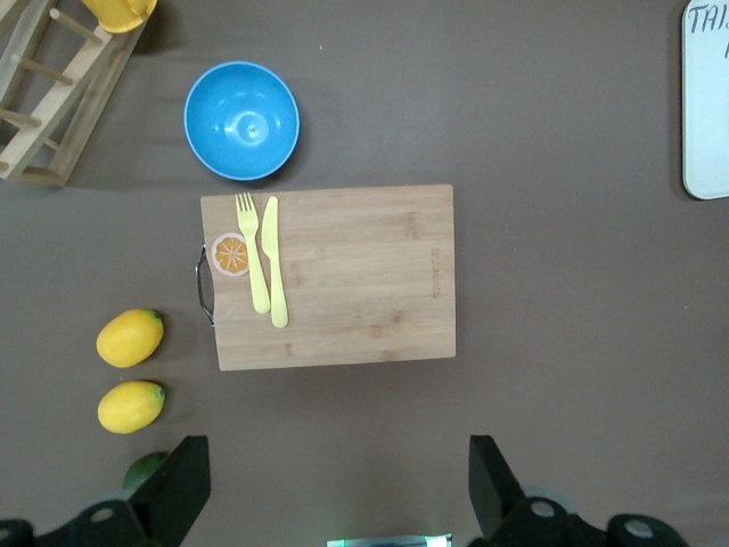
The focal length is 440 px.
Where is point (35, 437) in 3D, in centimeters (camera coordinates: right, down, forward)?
(-47.1, 22.5, 62.0)

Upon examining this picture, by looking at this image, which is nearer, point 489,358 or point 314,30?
point 314,30

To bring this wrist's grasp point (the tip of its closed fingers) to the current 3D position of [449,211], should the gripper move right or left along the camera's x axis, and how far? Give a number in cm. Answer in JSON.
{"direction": "right", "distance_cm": 11.7}

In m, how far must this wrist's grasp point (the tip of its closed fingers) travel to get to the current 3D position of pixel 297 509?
0.576

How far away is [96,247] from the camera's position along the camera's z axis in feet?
1.909

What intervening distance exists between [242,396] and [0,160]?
1.296 ft

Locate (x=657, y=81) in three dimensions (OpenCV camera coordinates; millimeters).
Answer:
(384, -261, 580)

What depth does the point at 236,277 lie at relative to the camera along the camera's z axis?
1.907 feet

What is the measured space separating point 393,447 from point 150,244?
1.452 feet

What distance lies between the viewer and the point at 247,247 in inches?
22.47

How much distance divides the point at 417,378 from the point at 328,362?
0.130 meters

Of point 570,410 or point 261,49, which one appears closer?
point 261,49

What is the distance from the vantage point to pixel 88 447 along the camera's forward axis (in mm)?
626

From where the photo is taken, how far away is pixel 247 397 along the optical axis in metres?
0.624

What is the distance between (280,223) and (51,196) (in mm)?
301

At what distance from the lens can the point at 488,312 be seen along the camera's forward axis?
620mm

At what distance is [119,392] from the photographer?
0.571 m

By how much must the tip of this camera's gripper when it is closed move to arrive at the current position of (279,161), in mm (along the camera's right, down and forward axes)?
(-97, -204, 369)

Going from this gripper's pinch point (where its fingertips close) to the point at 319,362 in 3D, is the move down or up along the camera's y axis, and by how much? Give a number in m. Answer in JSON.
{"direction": "down", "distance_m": 0.054}

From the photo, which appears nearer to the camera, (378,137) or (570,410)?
(378,137)

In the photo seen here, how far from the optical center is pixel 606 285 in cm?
62.1

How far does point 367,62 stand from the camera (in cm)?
56.0

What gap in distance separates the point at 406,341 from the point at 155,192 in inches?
15.24

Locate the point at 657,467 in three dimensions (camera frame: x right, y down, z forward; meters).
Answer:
(0.444, 0.290, 0.671)

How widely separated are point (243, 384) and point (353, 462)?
0.198 meters
